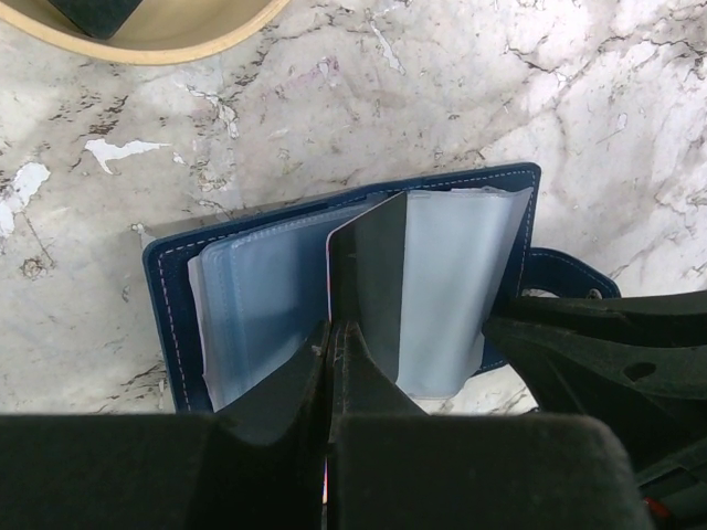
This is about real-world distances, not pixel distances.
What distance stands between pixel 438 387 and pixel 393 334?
0.042m

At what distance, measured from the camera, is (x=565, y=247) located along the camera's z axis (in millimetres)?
236

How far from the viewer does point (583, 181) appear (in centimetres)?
22.3

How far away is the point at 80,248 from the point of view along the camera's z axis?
136mm

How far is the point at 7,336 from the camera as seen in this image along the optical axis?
136mm

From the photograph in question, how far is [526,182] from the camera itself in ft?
0.648

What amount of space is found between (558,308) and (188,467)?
0.190m

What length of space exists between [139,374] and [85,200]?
61mm

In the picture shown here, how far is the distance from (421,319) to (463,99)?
87 mm

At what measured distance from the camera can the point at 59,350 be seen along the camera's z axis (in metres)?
0.144

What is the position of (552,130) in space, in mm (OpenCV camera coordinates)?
(84, -57, 201)

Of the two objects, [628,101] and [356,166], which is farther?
[628,101]

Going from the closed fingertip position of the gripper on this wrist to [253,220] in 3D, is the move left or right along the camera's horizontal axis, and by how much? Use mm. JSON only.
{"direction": "left", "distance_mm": 22}

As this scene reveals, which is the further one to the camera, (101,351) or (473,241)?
(473,241)

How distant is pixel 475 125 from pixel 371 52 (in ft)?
0.171

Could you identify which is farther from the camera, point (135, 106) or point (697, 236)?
point (697, 236)

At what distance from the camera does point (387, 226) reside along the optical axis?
0.166m

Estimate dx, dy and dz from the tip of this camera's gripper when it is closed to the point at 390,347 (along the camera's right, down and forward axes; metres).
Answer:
(0.021, 0.013, 0.044)

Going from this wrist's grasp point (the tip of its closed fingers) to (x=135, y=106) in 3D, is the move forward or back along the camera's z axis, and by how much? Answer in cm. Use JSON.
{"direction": "back", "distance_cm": 2.0}

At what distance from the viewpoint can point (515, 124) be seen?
0.191 metres

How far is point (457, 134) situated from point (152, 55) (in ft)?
0.393

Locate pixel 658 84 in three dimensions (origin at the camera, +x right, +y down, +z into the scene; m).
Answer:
(0.142, -0.084, 0.220)

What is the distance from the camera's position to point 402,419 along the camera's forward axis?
34 mm

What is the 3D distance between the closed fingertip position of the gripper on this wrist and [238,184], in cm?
5.4

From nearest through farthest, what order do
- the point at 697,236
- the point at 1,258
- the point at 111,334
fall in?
the point at 1,258 < the point at 111,334 < the point at 697,236

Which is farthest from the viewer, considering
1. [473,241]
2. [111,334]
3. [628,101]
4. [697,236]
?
[697,236]

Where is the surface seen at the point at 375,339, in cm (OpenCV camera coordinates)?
(0.8, 2.8, 17.7)
